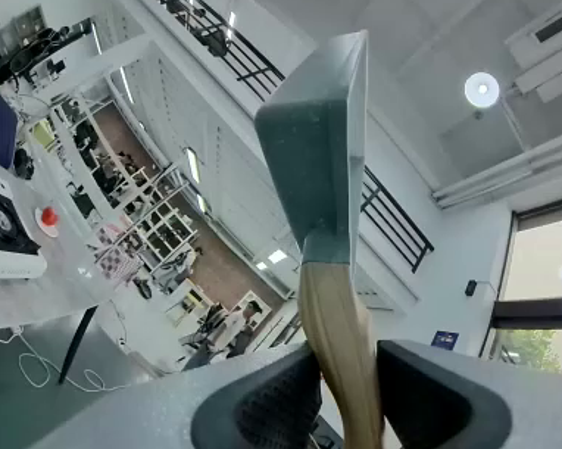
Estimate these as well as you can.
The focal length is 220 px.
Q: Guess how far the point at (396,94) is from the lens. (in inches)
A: 143.0 inches
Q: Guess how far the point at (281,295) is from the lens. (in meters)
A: 7.365 meters
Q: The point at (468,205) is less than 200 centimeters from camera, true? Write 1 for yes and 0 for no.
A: 0
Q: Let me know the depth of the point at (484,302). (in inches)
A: 65.5 inches
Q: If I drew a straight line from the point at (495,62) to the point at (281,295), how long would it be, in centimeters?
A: 805.3 centimeters
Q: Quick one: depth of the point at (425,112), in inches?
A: 136.0 inches
